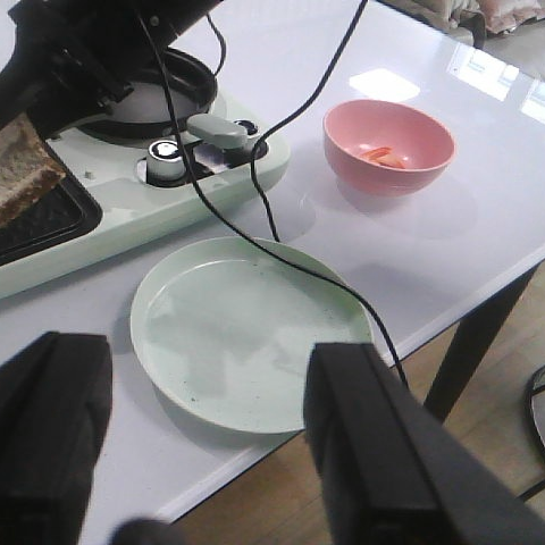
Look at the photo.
### What's the pink bowl's width, in mm? Roughly is fine.
Roughly 132 millimetres.

